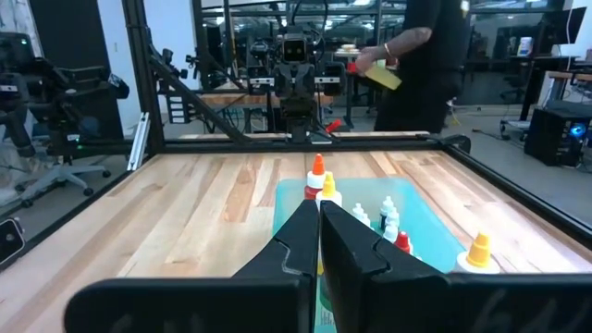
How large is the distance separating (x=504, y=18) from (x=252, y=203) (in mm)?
5392

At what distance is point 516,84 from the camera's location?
15.454 feet

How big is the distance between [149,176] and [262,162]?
0.24 m

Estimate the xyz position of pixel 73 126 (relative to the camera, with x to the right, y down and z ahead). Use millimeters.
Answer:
(-567, -98, 766)

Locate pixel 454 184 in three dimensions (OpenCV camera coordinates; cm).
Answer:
(30.5, 3.8, 57.0)

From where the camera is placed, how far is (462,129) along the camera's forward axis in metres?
4.14

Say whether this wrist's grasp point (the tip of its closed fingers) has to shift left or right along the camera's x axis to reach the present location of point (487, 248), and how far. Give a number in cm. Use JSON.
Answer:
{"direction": "right", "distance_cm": 12.4}

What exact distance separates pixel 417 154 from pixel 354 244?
0.72 meters

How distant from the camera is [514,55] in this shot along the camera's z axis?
14.322 feet

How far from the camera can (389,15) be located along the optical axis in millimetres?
4297

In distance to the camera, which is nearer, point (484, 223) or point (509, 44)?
point (484, 223)

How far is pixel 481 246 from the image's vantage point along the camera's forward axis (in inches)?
8.21

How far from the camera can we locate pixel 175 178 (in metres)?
0.62

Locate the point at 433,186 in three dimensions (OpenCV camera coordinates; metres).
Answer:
(0.260, 0.041, 0.563)

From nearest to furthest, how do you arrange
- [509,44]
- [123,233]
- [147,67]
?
[123,233]
[147,67]
[509,44]

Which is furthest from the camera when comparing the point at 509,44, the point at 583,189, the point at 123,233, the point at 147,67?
the point at 509,44

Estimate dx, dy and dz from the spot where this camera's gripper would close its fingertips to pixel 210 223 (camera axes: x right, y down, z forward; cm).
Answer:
(-13.7, 7.0, 34.6)

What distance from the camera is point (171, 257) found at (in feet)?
1.24

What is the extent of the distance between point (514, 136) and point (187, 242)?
4493 mm

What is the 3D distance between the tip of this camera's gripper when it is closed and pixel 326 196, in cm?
21.1

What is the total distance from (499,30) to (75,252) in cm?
559.9

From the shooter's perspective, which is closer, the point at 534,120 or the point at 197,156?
the point at 197,156

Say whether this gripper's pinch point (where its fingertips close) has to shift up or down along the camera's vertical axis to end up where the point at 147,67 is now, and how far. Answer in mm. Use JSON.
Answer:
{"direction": "up", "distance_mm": 241}

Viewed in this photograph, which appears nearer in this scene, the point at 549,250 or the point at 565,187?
the point at 549,250

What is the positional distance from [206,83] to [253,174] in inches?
76.86

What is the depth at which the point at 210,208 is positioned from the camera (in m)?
0.50

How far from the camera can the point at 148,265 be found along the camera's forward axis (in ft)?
1.19
